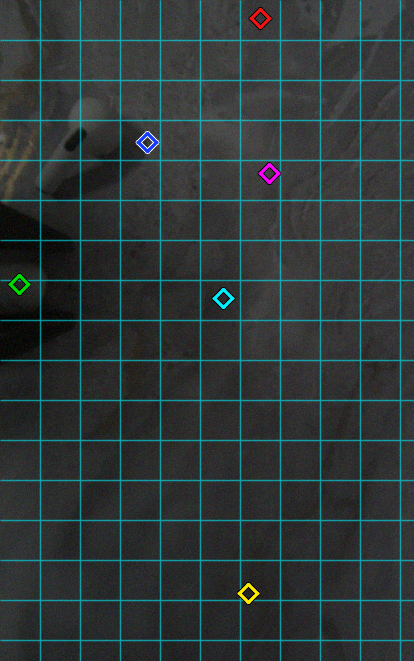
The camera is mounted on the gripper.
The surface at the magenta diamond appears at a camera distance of 10 cm.
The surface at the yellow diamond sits 12 cm from the camera.
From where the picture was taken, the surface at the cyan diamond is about 10 cm away.
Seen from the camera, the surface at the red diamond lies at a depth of 9 cm.
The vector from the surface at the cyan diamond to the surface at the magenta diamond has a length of 5 cm.
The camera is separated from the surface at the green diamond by 9 cm.
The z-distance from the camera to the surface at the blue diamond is 9 cm.
